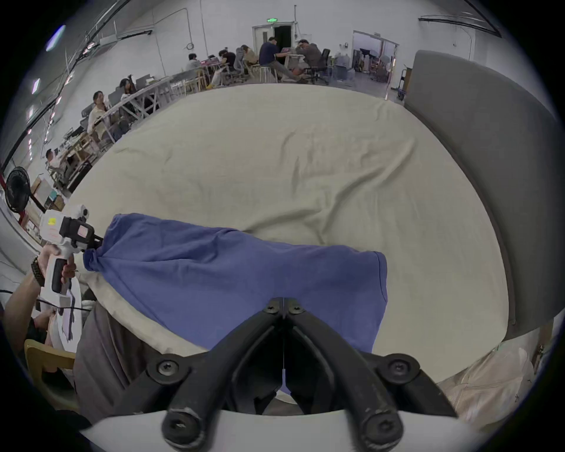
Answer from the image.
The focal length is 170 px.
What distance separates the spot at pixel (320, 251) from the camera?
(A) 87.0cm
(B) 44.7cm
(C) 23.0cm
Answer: (C)
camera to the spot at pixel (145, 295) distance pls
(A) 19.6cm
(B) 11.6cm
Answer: (A)
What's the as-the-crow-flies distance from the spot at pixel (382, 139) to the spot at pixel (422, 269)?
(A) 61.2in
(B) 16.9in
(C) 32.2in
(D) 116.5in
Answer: (B)
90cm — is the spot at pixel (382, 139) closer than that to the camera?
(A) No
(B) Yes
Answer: (B)
